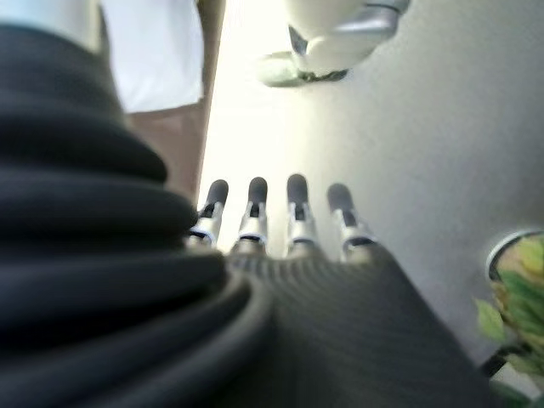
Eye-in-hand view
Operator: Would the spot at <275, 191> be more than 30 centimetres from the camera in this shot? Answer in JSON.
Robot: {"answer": true}
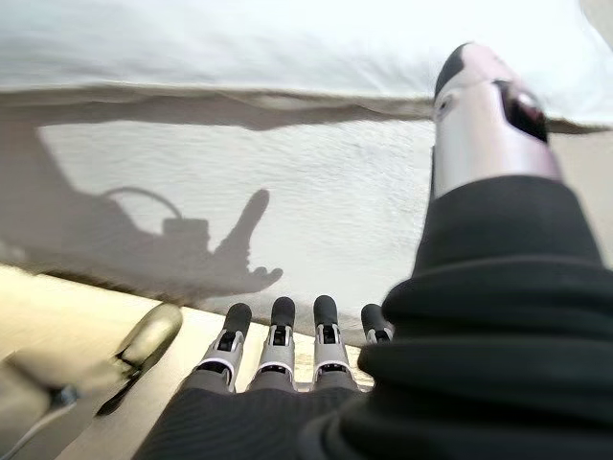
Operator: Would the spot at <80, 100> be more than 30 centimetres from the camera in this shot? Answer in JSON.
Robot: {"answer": false}
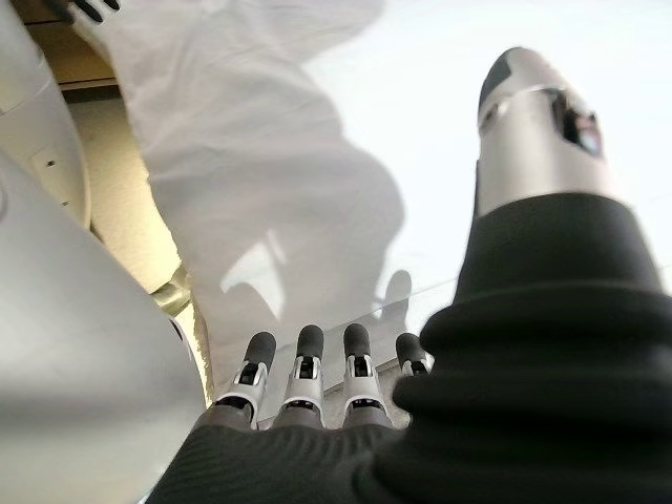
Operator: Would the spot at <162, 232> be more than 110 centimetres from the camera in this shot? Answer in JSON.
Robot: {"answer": false}
